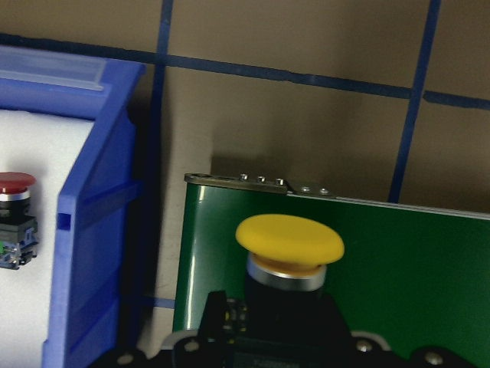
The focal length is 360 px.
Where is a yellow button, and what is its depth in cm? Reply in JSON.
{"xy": [281, 238], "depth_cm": 13.4}
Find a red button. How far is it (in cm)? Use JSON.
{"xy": [14, 183], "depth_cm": 29.2}
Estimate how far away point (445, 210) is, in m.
0.280
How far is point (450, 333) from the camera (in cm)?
29.2
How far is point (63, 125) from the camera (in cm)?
31.6
